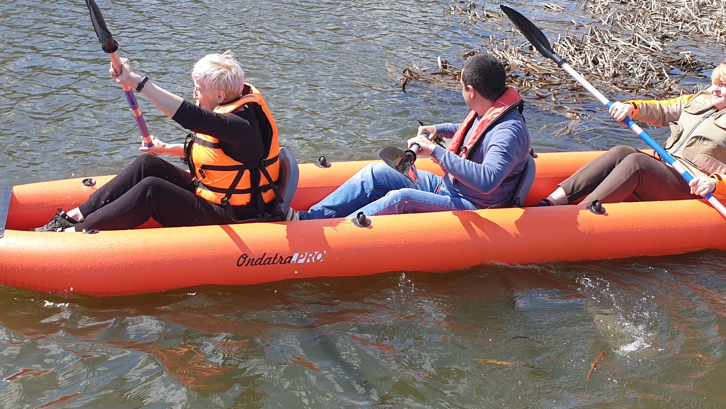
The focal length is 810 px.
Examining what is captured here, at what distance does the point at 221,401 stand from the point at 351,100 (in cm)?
409

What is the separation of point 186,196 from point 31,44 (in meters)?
4.66

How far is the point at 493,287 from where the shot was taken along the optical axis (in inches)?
179

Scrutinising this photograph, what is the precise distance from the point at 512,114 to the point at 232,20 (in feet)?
18.5

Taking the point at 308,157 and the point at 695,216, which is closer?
the point at 695,216

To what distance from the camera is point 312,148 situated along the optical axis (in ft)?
20.5

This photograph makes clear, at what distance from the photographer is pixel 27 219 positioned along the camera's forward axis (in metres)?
4.55

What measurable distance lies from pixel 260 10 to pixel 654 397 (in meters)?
7.19

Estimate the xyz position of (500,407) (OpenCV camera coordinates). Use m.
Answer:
(0.61, 0.90, 3.55)

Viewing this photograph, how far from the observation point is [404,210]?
15.1 ft

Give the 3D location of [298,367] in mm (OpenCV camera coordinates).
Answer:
(-300, 758, 3777)

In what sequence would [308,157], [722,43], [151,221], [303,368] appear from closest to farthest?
[303,368] → [151,221] → [308,157] → [722,43]

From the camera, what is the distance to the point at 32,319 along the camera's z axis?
4.02 meters

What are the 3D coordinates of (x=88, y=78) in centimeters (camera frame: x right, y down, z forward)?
(-246, -113, 727)

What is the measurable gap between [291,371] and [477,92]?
172cm

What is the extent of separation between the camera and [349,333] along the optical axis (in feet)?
13.3

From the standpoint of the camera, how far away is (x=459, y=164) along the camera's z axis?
13.9ft

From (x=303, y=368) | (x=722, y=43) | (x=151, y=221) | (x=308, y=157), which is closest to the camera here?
(x=303, y=368)

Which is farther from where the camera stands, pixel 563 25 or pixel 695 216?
pixel 563 25

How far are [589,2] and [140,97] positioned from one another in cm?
625

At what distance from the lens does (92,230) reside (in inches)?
169

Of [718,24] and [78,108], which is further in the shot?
[718,24]

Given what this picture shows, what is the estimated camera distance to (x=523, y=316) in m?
4.30
